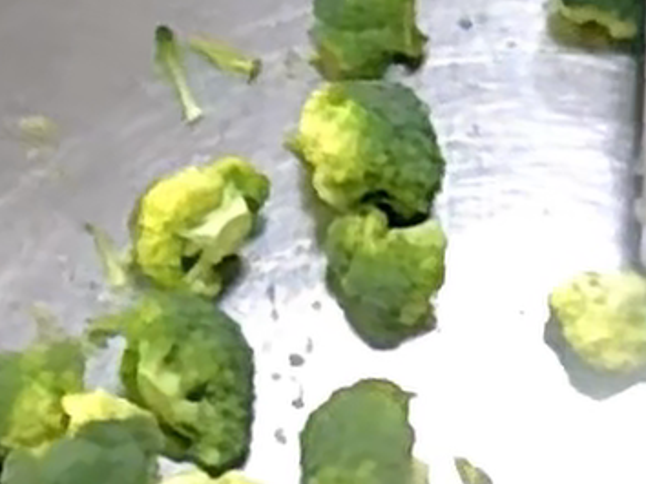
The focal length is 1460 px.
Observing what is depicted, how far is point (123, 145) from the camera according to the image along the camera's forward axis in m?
0.621

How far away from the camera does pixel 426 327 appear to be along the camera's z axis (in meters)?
0.576

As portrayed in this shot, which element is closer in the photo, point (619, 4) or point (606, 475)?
point (606, 475)

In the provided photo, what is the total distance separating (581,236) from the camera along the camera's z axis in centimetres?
59.4

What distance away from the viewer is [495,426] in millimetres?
563

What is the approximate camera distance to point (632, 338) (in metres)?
0.536

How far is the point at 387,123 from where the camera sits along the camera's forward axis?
0.563 meters

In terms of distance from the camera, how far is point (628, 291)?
21.40 inches

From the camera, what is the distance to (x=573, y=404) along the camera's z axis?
1.859 ft

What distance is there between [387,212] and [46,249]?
14.0 cm

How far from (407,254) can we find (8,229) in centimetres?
17.2

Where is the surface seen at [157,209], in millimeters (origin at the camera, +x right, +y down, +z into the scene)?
(-62, -13, 561)

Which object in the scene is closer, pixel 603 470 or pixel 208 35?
pixel 603 470

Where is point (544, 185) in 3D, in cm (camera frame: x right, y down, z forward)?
(9.3, -2.4, 60.7)

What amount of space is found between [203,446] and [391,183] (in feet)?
0.397

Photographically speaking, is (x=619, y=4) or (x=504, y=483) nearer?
(x=504, y=483)

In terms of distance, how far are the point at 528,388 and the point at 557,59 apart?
154mm

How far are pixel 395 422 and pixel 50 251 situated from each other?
0.170m

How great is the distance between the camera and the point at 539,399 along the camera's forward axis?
567 mm

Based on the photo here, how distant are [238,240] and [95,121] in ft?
0.328

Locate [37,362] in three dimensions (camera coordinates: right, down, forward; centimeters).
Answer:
(-10.1, 4.2, 53.3)
